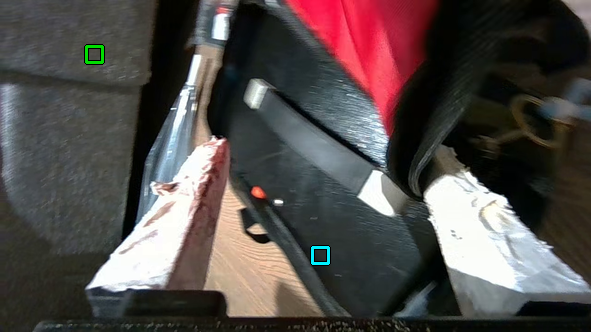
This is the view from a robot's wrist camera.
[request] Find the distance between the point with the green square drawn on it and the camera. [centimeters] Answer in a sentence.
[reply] I'd say 54.7 cm.
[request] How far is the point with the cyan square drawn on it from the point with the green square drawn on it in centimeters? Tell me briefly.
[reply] Close to 57.3 cm.
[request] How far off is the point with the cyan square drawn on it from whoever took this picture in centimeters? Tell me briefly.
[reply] Roughly 23.9 cm from the viewpoint.
